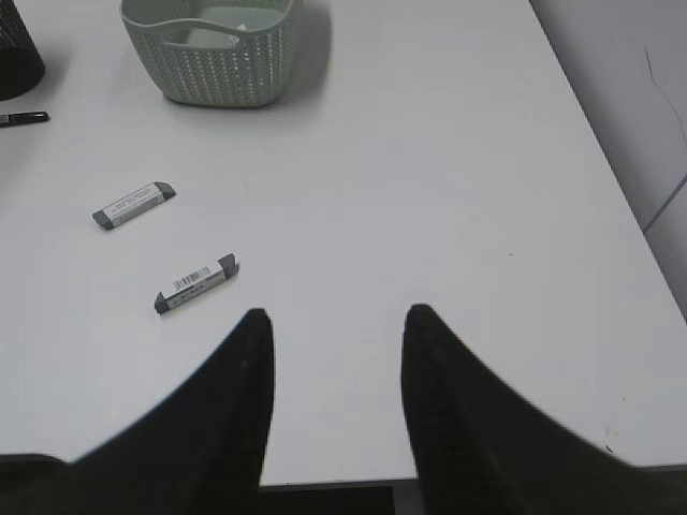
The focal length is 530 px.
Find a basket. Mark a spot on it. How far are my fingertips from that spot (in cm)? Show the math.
Where the fingertips would meet: pixel (340, 348), depth ≈ 12.1 cm
Basket: pixel (209, 48), depth ≈ 44.1 cm
Ahead = object depth - fingertip depth = 44.1 - 12.1 = 32.0 cm
Right of the fingertips ≈ -11.2 cm
Down from the fingertips ≈ -18.3 cm
Distance = √(ahead² + right² + down²) = √(32.0² + (-11.2)² + (-18.3)²) = 38.5 cm
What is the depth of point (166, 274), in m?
0.395
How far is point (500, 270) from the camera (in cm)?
40.3
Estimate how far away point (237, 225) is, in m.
0.423
